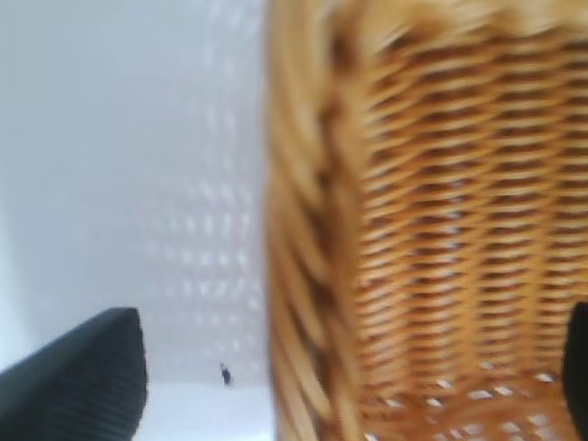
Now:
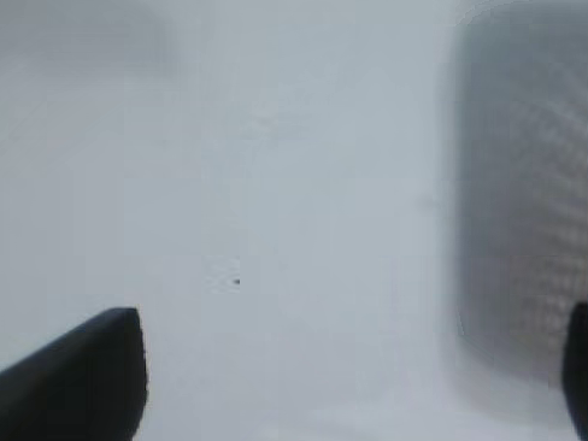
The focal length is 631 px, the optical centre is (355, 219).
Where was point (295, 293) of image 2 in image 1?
out of view
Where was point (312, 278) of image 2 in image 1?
out of view
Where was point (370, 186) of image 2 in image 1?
out of view
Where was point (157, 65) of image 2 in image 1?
out of view
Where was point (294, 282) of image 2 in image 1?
out of view
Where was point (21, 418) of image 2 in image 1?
on the gripper
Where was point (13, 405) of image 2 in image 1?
on the gripper
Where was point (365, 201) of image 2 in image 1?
out of view
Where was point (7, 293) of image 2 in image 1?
out of view
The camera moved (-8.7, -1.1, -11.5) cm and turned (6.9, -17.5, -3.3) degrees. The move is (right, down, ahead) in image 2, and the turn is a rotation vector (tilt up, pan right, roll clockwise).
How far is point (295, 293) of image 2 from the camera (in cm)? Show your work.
Match in image 1: out of view, so can't triangulate
Depth by eye ~ 28.9 cm
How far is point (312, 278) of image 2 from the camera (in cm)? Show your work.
Match in image 1: out of view, so can't triangulate
Depth by eye ~ 28.7 cm
